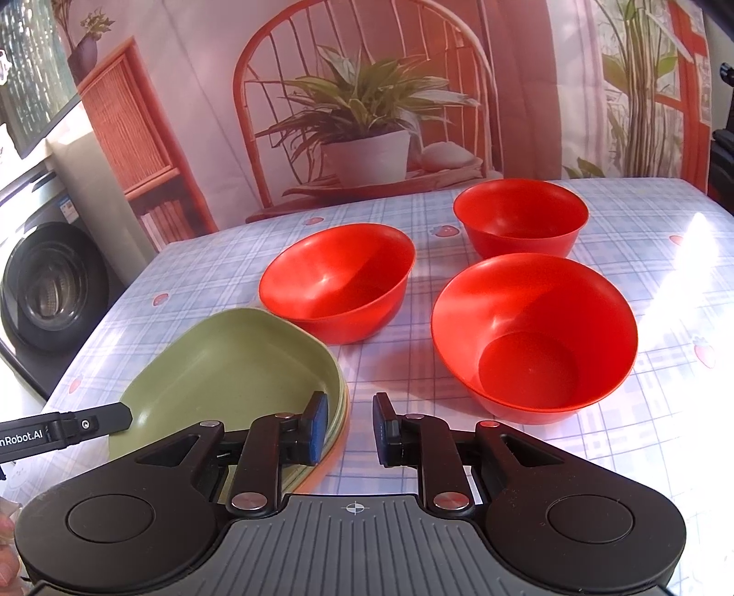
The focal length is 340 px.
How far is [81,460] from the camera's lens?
22.2cm

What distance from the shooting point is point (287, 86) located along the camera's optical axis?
428mm

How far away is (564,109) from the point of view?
1.282 ft

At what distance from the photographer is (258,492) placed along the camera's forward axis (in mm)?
58

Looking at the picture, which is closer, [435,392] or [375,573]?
[375,573]

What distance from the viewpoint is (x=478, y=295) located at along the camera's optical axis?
20.4 cm

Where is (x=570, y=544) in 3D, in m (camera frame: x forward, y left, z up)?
(0.039, -0.036, -0.037)

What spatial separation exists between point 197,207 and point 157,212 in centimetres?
10.1

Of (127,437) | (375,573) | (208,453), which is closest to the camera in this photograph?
(375,573)

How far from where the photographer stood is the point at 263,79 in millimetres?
419

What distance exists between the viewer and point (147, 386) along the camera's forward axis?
190 mm

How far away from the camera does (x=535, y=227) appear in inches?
11.00

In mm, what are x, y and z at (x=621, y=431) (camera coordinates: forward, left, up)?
(141, -152, -62)

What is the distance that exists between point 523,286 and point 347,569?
0.677 ft

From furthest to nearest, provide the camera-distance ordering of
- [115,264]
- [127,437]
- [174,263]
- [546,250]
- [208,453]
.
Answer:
[115,264]
[174,263]
[546,250]
[127,437]
[208,453]

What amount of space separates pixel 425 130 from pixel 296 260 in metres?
0.345

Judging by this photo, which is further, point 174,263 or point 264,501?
point 174,263

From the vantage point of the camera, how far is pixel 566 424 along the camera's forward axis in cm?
15.9

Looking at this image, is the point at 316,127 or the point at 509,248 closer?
the point at 509,248

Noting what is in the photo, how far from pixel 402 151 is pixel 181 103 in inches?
15.19

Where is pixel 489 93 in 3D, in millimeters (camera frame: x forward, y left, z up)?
(403, -206, 343)

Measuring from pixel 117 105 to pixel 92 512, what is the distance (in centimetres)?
70.3

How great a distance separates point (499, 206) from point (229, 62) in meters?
0.457
